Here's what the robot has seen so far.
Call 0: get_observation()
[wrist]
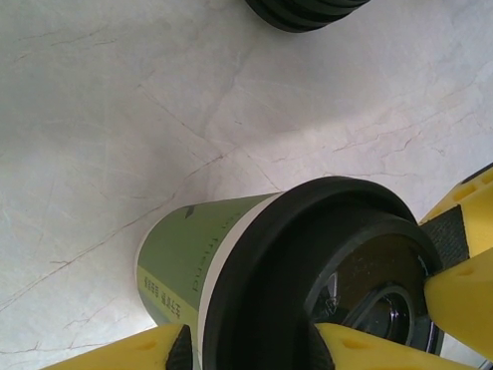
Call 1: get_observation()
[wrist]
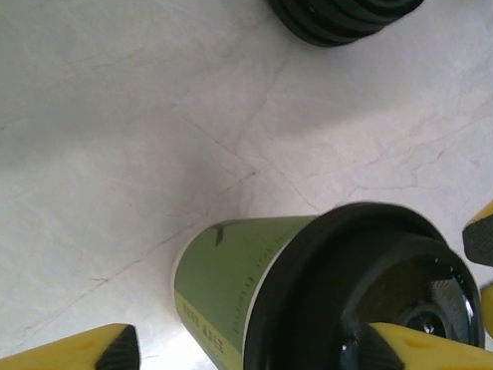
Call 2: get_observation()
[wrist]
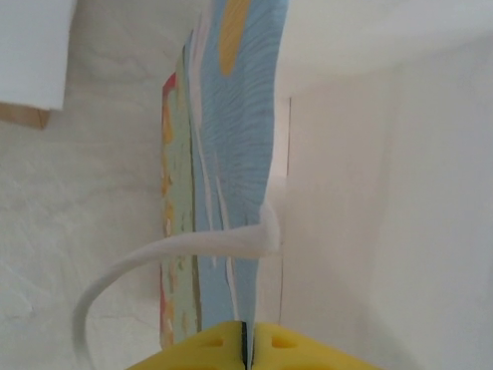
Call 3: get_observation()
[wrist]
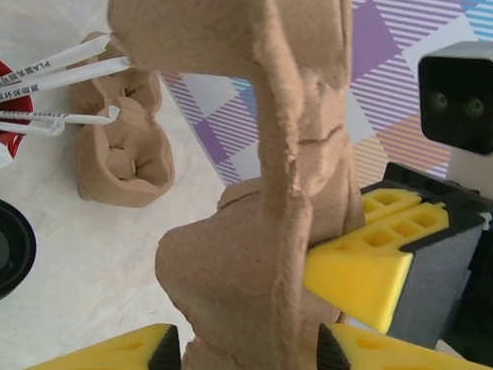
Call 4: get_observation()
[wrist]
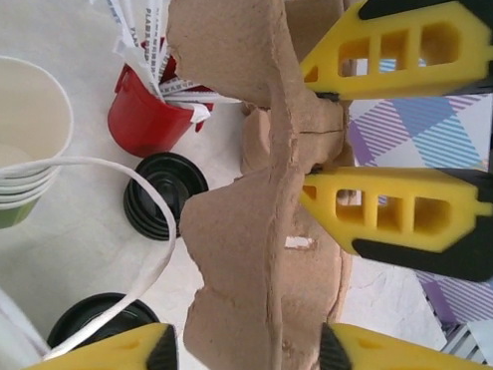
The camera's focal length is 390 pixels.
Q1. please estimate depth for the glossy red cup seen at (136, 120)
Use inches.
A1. The depth is 17.1 inches.

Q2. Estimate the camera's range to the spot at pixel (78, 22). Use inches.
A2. About 20.4 inches from the camera.

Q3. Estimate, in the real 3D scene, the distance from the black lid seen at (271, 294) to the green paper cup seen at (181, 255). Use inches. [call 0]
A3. The distance is about 2.1 inches.

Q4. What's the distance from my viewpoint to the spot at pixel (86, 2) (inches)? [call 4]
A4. Approximately 21.1 inches.

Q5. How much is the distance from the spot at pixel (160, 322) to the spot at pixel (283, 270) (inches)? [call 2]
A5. It's about 5.4 inches.

